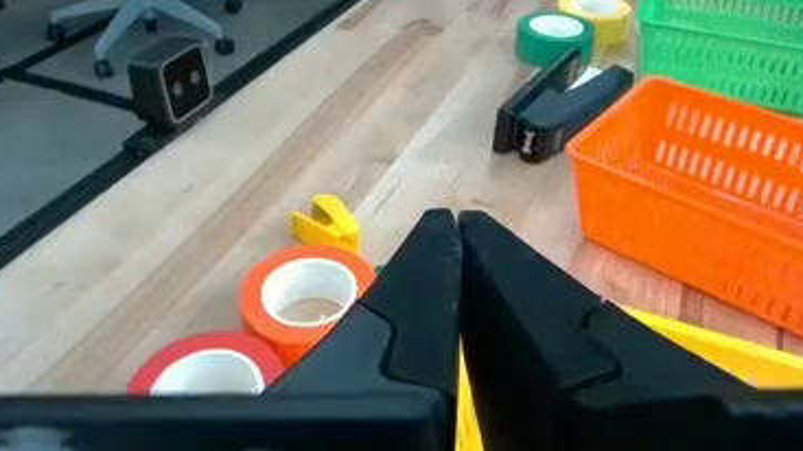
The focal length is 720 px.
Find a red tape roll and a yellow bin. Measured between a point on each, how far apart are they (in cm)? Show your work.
Red tape roll: pixel (219, 362), depth ≈ 28.3 cm
Yellow bin: pixel (753, 362), depth ≈ 24.6 cm
Offset in the image plane ≈ 19.5 cm
Depth offset = 28.3 − 24.6 = 3.7 cm
Distance = √(offset in the image plane² + depth offset²) = √(19.5² + 3.7²) = 19.8 cm
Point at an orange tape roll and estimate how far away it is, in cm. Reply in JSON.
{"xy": [307, 283], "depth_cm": 33.9}
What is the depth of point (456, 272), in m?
0.08
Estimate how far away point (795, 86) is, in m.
0.48
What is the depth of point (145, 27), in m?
2.51
